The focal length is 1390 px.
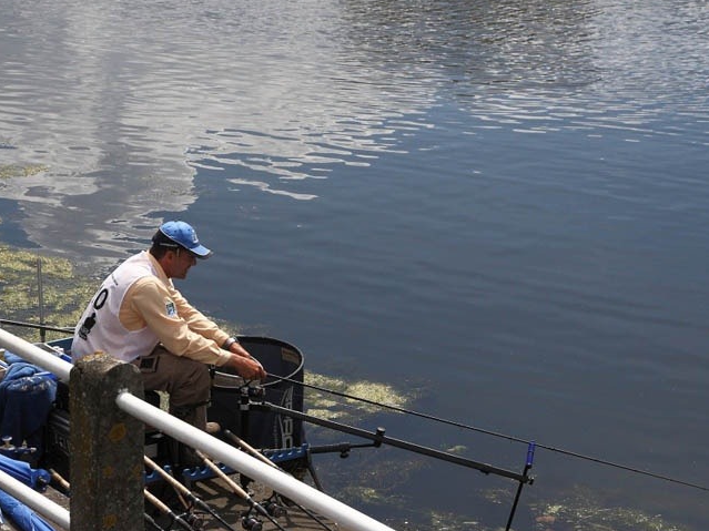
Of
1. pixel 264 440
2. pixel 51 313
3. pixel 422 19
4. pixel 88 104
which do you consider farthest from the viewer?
pixel 422 19

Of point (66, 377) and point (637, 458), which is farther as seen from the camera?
point (637, 458)

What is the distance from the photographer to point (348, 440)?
973 cm

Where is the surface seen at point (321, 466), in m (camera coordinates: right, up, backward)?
(-0.23, -1.38, -9.52)

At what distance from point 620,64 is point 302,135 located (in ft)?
22.8

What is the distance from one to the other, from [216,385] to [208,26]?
18239mm

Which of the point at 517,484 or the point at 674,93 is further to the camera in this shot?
the point at 674,93

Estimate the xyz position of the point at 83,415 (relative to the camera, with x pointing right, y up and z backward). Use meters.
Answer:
(-0.60, -0.33, -3.07)

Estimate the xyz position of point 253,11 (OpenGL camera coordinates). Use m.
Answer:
(-1.96, 4.94, -26.90)

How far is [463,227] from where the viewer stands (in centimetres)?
1453

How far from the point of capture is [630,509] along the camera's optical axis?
9317mm

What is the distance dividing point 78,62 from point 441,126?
6.81 metres

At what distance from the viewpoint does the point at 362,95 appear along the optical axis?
2008cm

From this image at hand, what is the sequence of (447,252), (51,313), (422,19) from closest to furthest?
(51,313), (447,252), (422,19)

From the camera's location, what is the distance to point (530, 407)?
10.8 metres

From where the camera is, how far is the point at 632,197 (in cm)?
1544

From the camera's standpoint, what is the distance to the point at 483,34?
81.5ft

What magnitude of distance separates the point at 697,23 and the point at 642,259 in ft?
43.8

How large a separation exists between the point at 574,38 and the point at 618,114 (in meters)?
5.86

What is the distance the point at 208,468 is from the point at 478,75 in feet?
48.9

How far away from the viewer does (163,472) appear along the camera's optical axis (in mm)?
6989

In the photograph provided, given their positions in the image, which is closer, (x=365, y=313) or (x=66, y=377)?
(x=66, y=377)

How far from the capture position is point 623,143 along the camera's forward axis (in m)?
17.6
